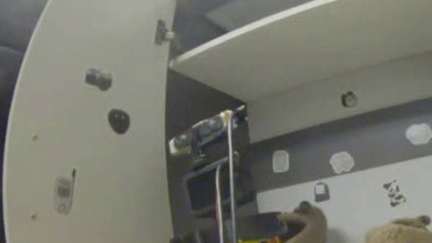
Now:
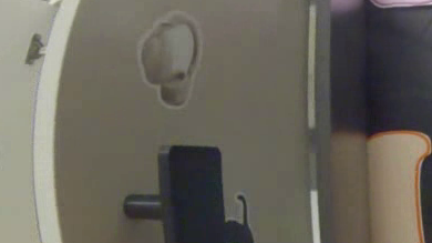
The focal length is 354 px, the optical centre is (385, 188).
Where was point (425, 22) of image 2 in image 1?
out of view
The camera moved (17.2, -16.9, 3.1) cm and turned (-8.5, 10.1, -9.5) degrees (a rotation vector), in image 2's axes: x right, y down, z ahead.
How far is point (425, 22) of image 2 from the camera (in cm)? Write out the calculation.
Same point in image 1: out of view, so can't triangulate
Depth by eye ≈ 65.4 cm
